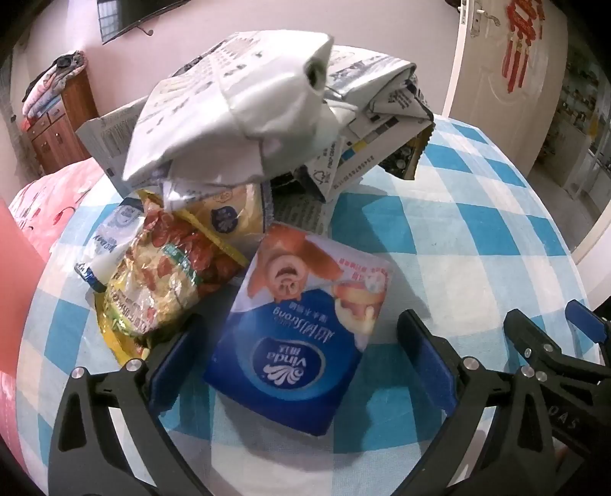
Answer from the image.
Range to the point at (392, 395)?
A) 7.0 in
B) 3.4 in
B
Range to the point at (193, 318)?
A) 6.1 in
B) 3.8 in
B
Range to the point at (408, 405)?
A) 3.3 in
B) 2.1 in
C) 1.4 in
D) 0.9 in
A
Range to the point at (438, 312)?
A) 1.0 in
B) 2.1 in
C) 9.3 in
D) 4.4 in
D
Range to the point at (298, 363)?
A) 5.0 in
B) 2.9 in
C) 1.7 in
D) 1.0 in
B
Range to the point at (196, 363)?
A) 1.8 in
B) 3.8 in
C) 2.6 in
B
